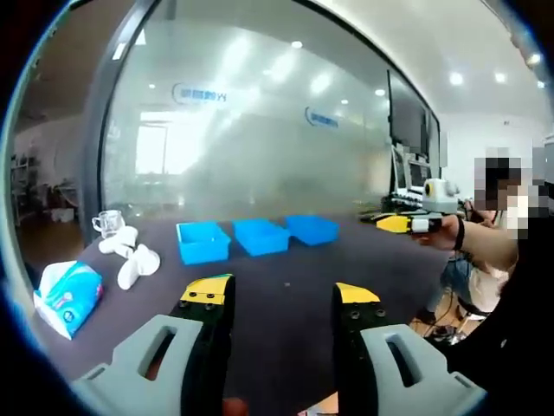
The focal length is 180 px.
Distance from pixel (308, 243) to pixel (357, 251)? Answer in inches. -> roughly 5.8 inches
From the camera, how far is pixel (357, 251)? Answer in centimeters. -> It's about 48.3 centimeters away.
